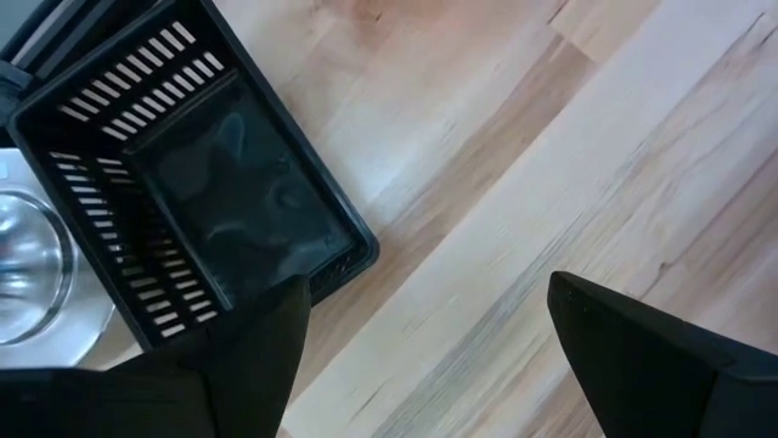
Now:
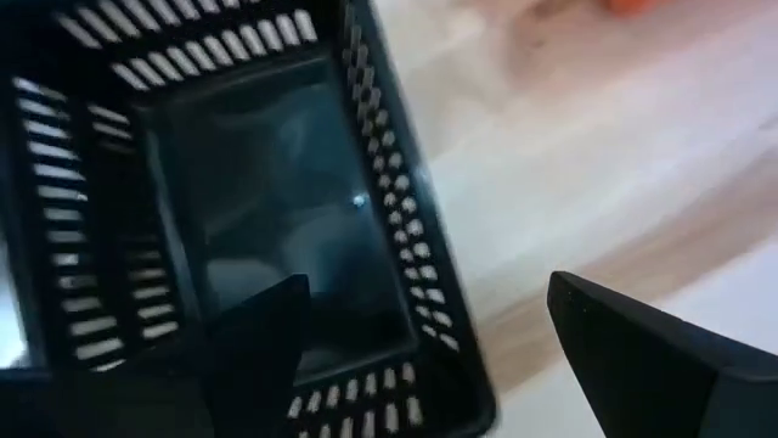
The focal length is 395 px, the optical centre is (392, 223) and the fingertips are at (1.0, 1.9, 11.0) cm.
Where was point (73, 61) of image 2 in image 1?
[76, 133]
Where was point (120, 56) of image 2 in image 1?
[104, 120]
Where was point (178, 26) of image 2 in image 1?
[130, 89]
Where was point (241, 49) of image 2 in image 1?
[177, 91]
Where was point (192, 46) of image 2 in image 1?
[146, 100]
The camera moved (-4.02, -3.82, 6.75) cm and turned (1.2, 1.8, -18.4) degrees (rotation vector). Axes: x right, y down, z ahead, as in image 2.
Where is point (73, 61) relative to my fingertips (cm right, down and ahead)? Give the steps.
In image 1: (76, 133)
Lens distortion: small
Corrected for the turn = (76, 133) rotated by (-1.2, -1.8, 18.4) degrees = (102, 41)
Shift in x = 102 - 73 = 29 px
Pixels from centre = 102 - 392 = -290 px
Depth = (focal length × move right - pixels from centre × move ahead) / shift = (395 × (-4.02) - (-290) × 6.75) / 29 = (-1587.9 - (-1957.5)) / 29 = 369.6 / 29 = 12.7 cm
Right of the camera ≈ -10.4 cm
Down from the camera ≈ -5.3 cm
Offset = (right, down, depth) - fingertips = (-10.4, -5.3, 12.7) - (1.0, 1.9, 11.0) = (-11.4, -7.2, 1.7) cm
Would the fingertips close on that exact spot? no
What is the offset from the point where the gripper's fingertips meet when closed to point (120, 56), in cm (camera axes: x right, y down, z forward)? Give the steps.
In image 1: (104, 120)
Lens distortion: small
Corrected for the turn = (104, 120) rotated by (-1.2, -1.8, 18.4) degrees = (134, 38)
Shift in y = 38 - 56 = -18 px
Pixels from centre = 38 - 223 = -185 px
Depth = (focal length × move down - pixels from centre × move ahead) / shift = (395 × (-3.82) - (-185) × 6.75) / (-18) = (-1508.9 - (-1248.75)) / (-18) = -260.15 / (-18) = 14.5 cm
Right of the camera = (x - centre x) × depth / focal length = (120 - 392) × 14.5 / 395 = -10.0 cm
Down from the camera = (y - centre y) × depth / focal length = (56 - 223) × 14.5 / 395 = -6.1 cm
Offset = (right, down, depth) - fingertips = (-10.0, -6.1, 14.5) - (1.0, 1.9, 11.0) = (-11.0, -8.0, 3.5) cm
Would the fingertips close on that exact spot? no
